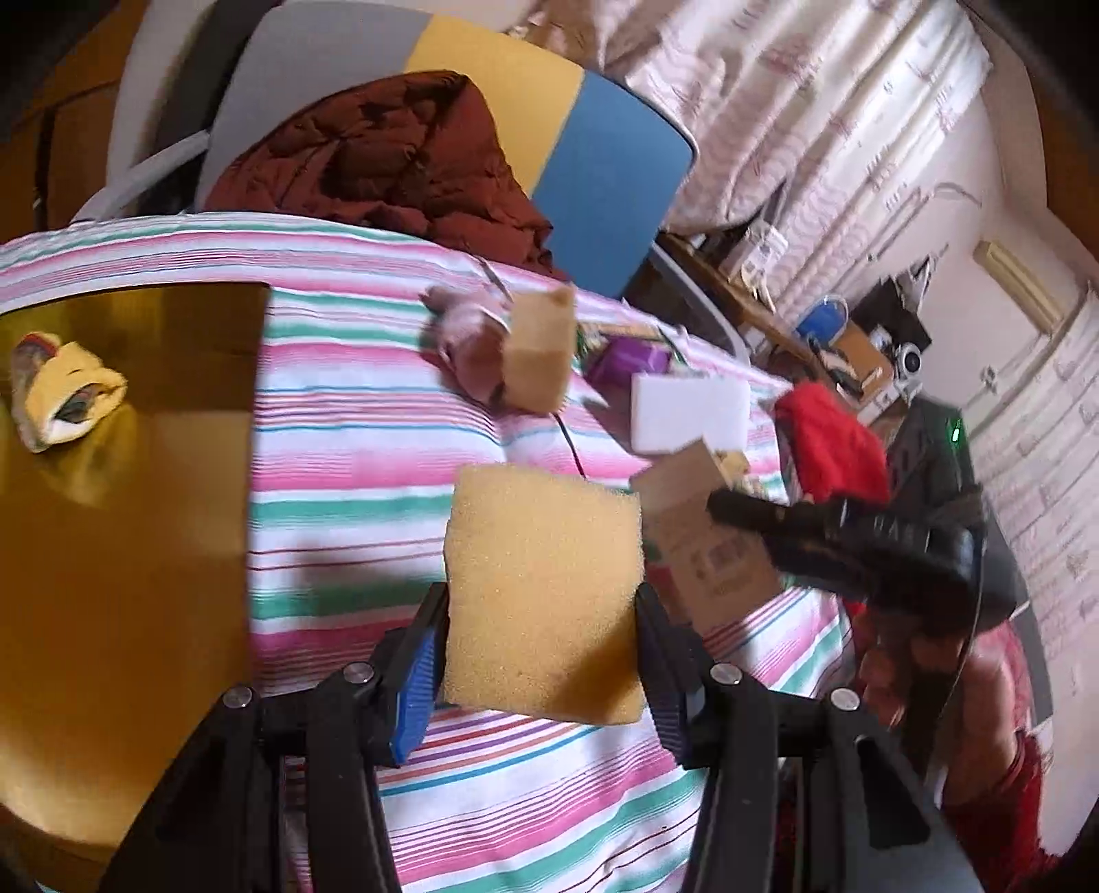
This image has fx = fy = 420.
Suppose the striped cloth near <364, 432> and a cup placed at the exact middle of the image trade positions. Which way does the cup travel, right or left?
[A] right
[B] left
B
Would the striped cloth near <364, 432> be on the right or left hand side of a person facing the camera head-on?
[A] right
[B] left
A
